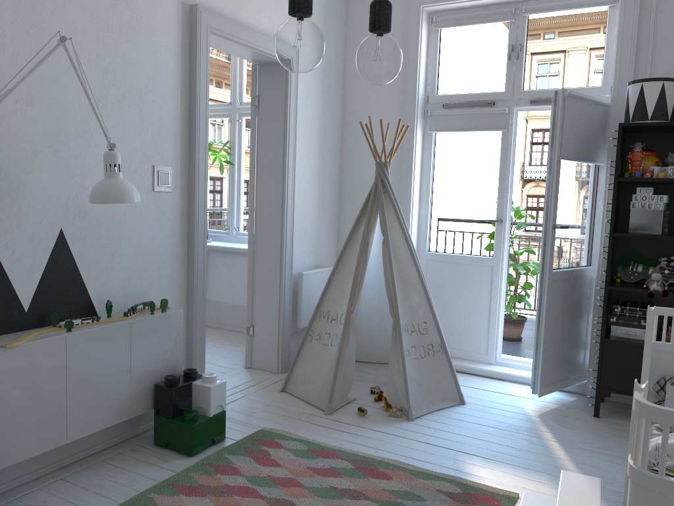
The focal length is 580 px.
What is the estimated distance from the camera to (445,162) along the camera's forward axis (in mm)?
4262

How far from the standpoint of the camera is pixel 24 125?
230 centimetres

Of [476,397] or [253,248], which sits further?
[253,248]

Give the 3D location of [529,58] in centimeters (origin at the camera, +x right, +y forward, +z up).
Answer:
(130, 393, 134)

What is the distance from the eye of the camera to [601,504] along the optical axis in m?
2.40

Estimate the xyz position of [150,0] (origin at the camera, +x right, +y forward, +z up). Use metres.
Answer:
(-0.89, 2.79, 1.22)

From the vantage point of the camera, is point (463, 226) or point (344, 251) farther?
point (463, 226)

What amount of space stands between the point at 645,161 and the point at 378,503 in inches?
94.4

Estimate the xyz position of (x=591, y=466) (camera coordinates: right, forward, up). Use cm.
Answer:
(119, 274, -98)

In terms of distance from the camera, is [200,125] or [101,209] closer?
[101,209]

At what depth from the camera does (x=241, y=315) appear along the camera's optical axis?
5099mm

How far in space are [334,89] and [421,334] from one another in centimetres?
198

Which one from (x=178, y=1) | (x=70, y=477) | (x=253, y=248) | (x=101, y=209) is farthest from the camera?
(x=253, y=248)

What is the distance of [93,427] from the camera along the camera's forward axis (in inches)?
98.3

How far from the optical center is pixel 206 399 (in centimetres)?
277

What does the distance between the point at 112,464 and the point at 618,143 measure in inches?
120

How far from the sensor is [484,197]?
13.6 feet

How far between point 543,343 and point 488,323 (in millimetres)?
753

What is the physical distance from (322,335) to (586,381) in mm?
1807

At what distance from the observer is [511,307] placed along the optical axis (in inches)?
196

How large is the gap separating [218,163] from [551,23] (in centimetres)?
315

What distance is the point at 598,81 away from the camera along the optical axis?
12.2ft

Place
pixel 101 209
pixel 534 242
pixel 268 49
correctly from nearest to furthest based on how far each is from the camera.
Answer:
pixel 101 209 < pixel 268 49 < pixel 534 242
